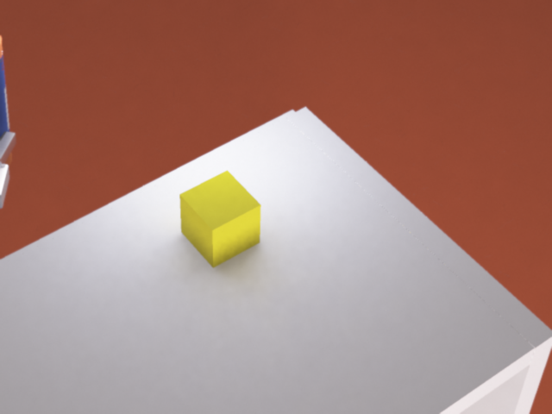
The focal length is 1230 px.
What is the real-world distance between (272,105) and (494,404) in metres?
1.991

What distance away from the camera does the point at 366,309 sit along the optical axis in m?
0.748

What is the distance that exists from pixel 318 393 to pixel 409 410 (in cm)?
5.3

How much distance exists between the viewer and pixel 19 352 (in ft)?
2.360

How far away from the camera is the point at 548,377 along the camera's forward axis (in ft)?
7.506

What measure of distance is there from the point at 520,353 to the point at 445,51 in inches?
87.69

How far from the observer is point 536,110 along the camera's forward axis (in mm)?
2769

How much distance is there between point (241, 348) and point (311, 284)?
0.065m

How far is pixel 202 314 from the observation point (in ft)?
2.434

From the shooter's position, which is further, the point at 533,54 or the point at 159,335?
the point at 533,54

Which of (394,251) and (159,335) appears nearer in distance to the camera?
(159,335)

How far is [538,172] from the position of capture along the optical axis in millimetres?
2641

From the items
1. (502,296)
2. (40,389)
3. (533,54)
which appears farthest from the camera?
(533,54)

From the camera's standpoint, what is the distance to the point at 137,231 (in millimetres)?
784

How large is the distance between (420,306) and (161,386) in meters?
0.166

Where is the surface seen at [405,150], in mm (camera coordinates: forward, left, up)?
(2672, -283, 123)

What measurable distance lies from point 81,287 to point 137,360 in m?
0.066

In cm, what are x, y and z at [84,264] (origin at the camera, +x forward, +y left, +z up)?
(76.5, 12.0, -3.6)

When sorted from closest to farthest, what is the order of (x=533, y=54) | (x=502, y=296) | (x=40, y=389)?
(x=40, y=389), (x=502, y=296), (x=533, y=54)

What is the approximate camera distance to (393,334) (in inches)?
28.99

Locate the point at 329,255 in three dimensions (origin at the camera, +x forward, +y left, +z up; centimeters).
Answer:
(77.5, -3.4, -3.1)

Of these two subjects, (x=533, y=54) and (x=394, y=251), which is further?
(x=533, y=54)

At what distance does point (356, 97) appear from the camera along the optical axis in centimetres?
277.9
